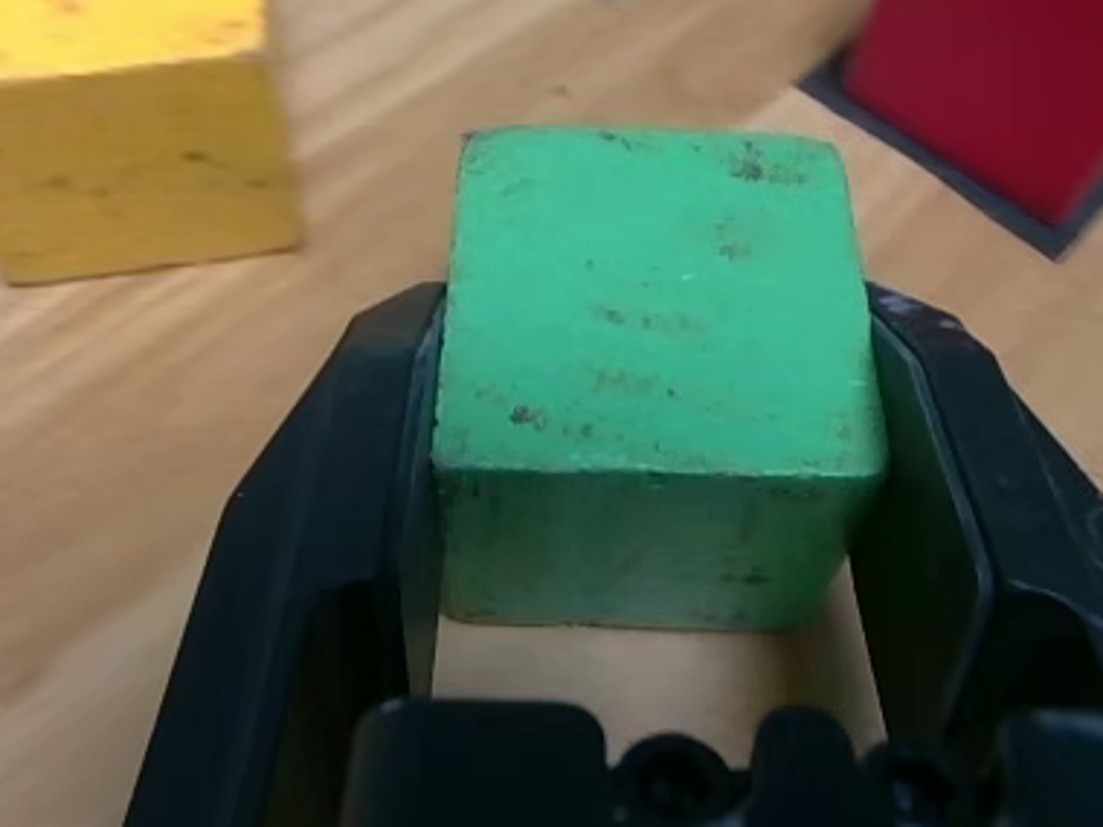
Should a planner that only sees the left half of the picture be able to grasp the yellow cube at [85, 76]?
Yes
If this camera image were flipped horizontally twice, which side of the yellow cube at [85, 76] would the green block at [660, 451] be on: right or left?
Right
